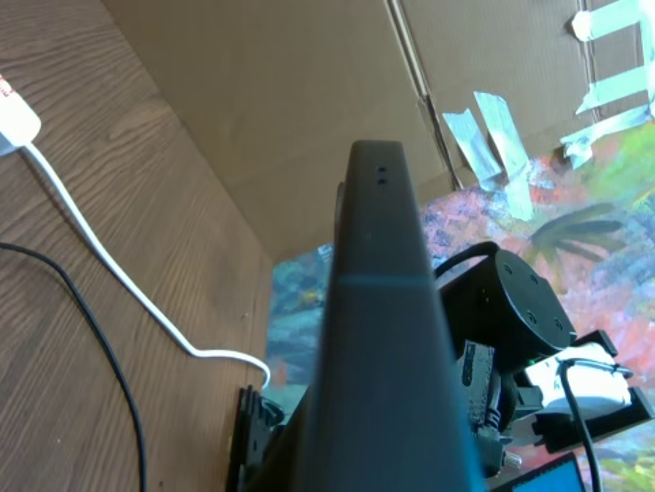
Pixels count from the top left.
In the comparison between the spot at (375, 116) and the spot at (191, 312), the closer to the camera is the spot at (191, 312).
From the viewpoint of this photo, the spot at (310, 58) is 31.2 inches away.
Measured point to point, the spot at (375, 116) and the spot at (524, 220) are 17.2 inches apart.
